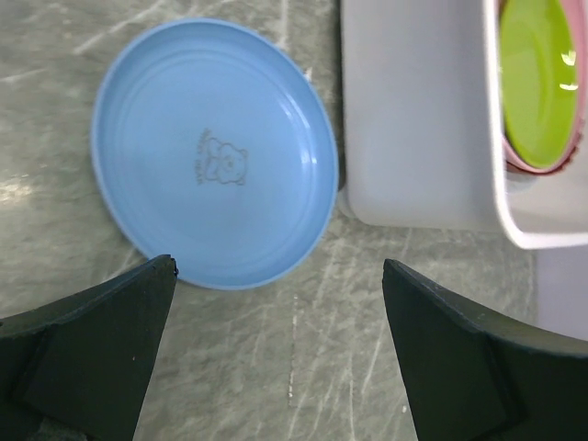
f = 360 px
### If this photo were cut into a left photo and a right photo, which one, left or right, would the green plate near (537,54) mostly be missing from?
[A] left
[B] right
[A] left

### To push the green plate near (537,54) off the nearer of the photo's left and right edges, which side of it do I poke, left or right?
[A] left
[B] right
[A] left

